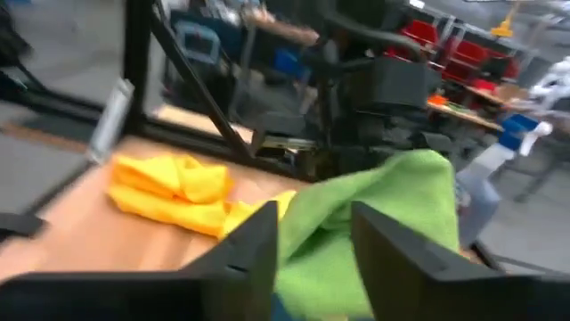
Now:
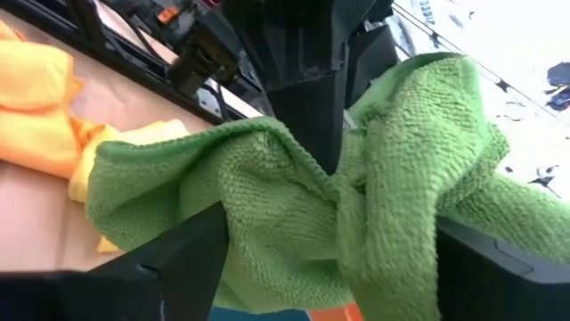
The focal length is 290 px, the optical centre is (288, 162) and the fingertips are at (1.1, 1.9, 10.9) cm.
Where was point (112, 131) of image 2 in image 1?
[245, 206]
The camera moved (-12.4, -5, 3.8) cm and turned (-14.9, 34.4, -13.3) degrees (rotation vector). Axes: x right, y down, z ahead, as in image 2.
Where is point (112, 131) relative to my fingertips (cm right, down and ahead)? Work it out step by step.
Same point in image 1: (245, 206)
Lens distortion: small
Without the rotation = (245, 206) rotated by (14.9, -34.4, 13.3) degrees = (17, 89)
Shift in x = 17 - 112 = -95 px
Pixels from centre = 17 - 288 = -271 px
Depth = (focal length × move right - pixels from centre × move ahead) / shift = (290 × (-12.4) - (-271) × 3.8) / (-95) = (-3596 - (-1029.8)) / (-95) = -2566.2 / (-95) = 27.0 cm
Right of the camera ≈ -16.5 cm
Down from the camera ≈ -2.9 cm
Offset = (right, down, depth) - fingertips = (-16.5, -2.9, 27.0) - (1.1, 1.9, 10.9) = (-17.6, -4.8, 16.1) cm
Would the fingertips close on that exact spot? no
